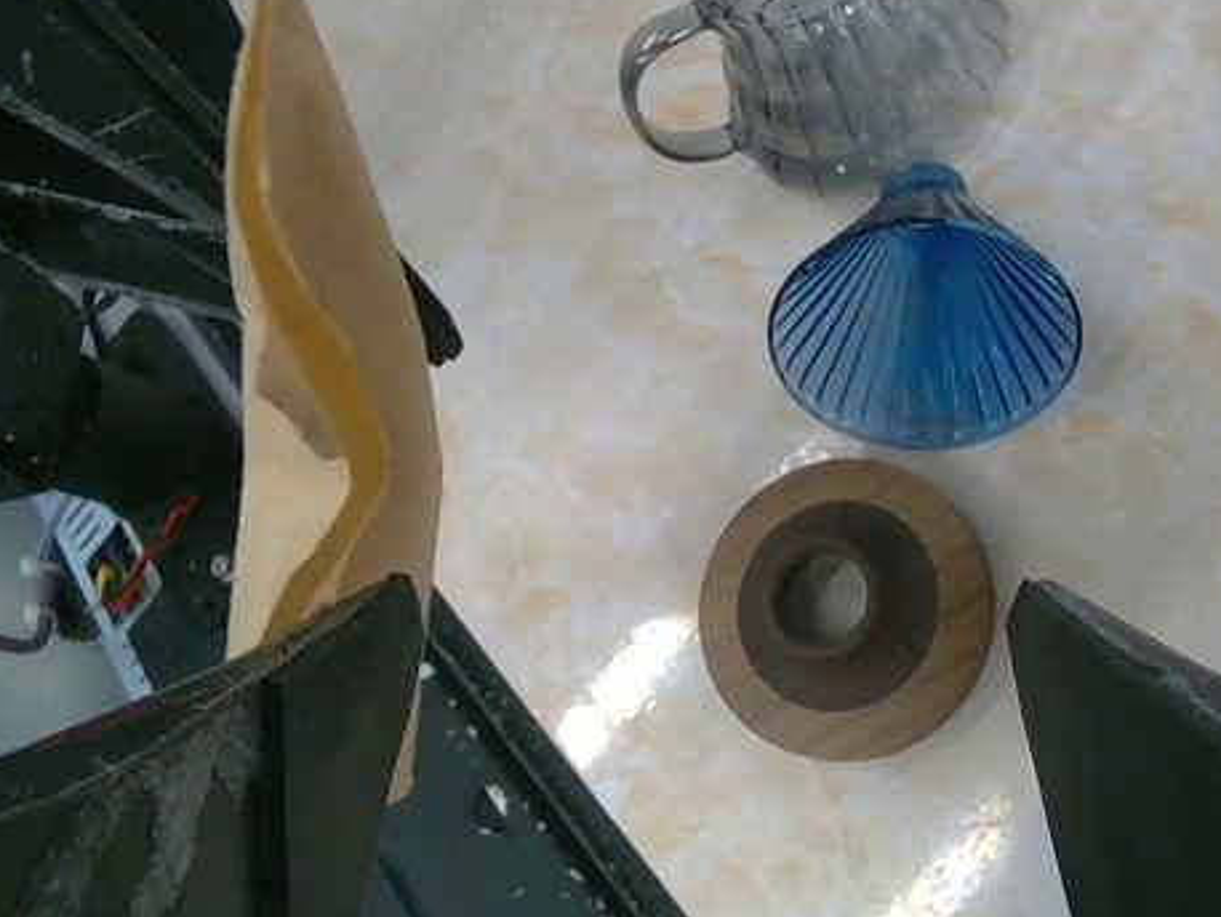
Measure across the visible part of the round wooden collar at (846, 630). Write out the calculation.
Actual size ≈ 9.7 cm
Edges: (846, 462), (846, 758)
Apparent size = 758 − 462 = 296 px
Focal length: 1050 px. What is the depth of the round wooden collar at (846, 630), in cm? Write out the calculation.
Depth = focal length × actual size / apparent size = 1050 × 9.7 / 296 = 34.4 cm
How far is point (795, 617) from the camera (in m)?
0.349
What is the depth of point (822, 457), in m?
0.376
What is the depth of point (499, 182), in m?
0.488
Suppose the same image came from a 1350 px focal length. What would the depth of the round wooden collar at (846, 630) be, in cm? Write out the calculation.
Depth = focal length × actual size / apparent size = 1350 × 9.7 / 296 = 44.2 cm
